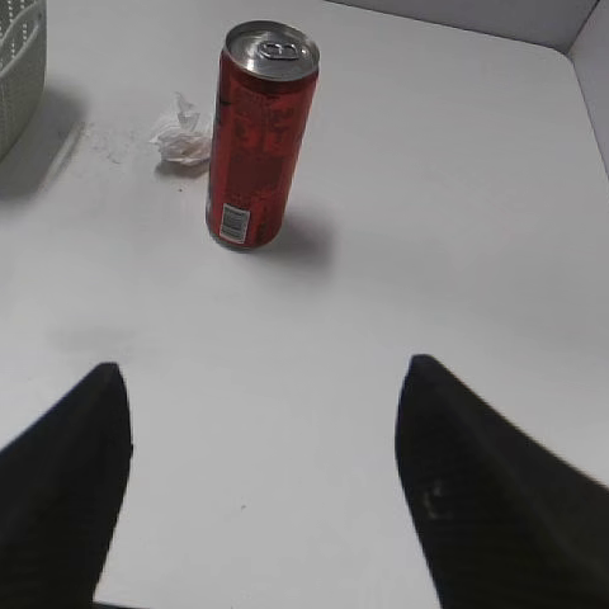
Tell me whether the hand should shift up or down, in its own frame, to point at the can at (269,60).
up
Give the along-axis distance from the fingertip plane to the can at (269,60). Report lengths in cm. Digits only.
26.0
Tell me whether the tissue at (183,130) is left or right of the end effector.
left
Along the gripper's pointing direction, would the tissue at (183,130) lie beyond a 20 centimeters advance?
Yes.
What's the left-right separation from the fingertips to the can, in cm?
0.6 to the right
